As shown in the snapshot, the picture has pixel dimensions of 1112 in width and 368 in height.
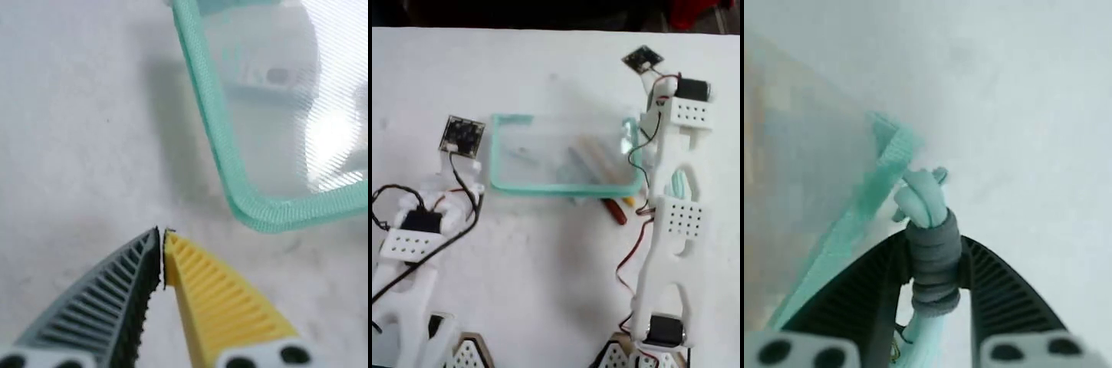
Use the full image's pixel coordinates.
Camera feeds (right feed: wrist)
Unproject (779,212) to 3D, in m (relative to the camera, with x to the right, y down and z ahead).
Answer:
(-0.066, 0.013, 0.159)

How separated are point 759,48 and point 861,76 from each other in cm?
4.0

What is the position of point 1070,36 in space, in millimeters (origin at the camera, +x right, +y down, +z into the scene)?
(66, -68, 156)

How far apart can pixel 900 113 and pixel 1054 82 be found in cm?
7.4

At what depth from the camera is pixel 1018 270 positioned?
185 mm

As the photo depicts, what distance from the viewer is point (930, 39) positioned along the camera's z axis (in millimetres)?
148

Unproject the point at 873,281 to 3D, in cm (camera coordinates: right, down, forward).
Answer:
(-1.7, 3.0, 10.7)

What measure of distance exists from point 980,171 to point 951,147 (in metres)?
0.019

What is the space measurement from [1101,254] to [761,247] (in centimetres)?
17.6

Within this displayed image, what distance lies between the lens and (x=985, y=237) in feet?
0.580

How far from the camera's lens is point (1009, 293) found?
100 millimetres

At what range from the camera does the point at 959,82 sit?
0.155 m

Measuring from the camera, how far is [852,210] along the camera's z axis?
0.161 metres

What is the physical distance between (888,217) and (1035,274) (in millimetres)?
90

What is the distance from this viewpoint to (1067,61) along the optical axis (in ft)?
0.523

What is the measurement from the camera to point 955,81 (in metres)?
0.154

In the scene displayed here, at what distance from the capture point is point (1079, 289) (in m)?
0.194

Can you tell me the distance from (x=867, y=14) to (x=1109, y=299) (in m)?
0.198
